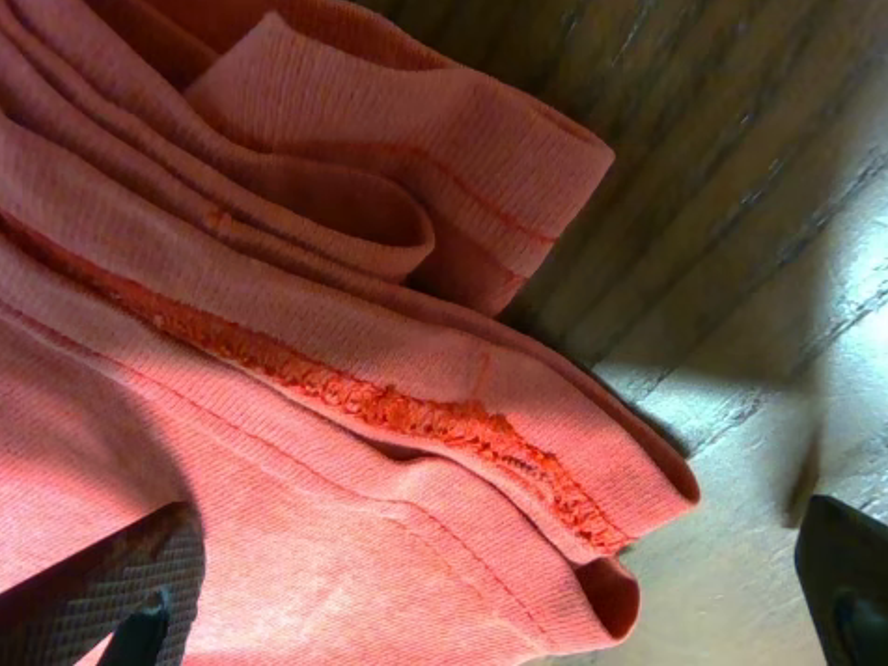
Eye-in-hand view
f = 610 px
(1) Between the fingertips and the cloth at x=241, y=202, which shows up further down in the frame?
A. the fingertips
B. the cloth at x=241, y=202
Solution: A
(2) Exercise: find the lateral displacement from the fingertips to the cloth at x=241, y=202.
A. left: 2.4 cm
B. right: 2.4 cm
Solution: A
